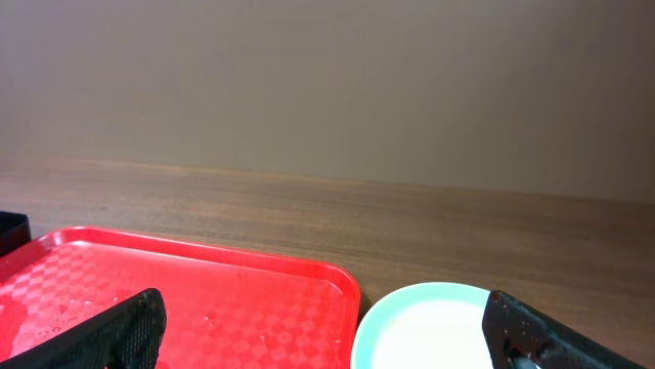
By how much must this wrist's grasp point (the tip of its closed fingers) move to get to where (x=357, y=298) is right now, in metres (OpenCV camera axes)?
(0.033, 0.080, 0.237)

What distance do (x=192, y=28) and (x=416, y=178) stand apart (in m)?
0.475

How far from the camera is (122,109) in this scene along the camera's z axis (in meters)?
0.652

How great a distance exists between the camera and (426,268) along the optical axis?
1.322 feet

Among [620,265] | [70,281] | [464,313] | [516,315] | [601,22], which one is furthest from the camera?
[601,22]

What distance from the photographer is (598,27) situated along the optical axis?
479 mm

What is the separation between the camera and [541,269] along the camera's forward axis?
1.333 feet

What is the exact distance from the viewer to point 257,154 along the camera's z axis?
64.6cm

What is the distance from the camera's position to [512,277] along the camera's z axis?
0.391 m

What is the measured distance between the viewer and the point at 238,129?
2.068ft

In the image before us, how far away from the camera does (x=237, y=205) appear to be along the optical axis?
1.758 feet

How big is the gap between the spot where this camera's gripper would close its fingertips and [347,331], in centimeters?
23.2

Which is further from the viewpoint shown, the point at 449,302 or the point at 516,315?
the point at 449,302

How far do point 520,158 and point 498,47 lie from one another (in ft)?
0.628

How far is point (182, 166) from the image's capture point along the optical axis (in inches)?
26.84

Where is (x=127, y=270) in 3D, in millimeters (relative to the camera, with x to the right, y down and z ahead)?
(-229, 101, 383)

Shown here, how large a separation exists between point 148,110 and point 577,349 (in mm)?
721

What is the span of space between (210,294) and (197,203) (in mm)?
226

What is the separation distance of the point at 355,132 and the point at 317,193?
0.129m

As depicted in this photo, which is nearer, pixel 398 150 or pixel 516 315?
pixel 516 315

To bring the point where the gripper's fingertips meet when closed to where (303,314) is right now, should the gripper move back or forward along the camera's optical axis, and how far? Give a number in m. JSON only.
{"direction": "forward", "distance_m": 0.234}

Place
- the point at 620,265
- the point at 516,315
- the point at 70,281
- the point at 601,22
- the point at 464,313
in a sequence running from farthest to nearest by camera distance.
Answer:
the point at 601,22 > the point at 620,265 > the point at 70,281 > the point at 464,313 > the point at 516,315

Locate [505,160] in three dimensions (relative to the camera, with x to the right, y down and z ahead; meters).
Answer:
(0.316, -0.040, 0.579)

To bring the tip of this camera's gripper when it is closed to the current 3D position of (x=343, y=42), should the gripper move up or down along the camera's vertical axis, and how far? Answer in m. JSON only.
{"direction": "up", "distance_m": 0.264}

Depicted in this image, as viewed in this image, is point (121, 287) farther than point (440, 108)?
No

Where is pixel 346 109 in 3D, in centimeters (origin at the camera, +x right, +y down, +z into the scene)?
(3.9, -13.0, 58.4)

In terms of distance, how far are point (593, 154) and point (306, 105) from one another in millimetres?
494
